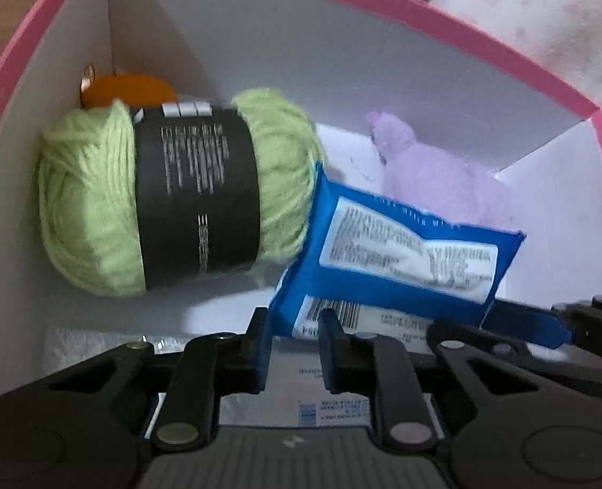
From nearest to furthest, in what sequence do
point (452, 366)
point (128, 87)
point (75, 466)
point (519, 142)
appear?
point (75, 466)
point (452, 366)
point (128, 87)
point (519, 142)

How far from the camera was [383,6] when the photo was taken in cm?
14.6

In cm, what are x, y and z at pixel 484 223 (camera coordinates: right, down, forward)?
(10.8, -1.1, 21.9)

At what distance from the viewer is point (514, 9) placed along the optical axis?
17.4 cm

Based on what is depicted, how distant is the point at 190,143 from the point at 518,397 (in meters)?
0.120

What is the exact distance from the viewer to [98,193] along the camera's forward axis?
119mm

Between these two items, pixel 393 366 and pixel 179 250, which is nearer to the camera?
pixel 393 366

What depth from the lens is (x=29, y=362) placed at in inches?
4.99

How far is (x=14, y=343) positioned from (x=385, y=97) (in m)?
0.211

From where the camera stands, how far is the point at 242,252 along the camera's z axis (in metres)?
0.138

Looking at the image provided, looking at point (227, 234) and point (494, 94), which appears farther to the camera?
point (494, 94)

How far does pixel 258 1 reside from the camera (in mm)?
147

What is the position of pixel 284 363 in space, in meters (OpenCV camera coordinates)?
(-0.008, 0.055, 0.180)

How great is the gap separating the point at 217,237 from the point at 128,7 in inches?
4.59

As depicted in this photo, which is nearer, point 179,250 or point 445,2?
point 179,250

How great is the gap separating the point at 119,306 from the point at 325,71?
153mm

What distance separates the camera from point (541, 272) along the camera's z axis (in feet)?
0.737

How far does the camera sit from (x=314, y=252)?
140mm

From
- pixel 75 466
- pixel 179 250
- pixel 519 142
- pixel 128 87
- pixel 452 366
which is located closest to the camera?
pixel 75 466

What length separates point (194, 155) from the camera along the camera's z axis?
0.127m

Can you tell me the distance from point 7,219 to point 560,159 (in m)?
0.290

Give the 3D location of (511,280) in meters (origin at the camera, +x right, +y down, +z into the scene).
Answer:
(0.145, 0.026, 0.248)

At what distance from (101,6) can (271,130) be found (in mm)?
98
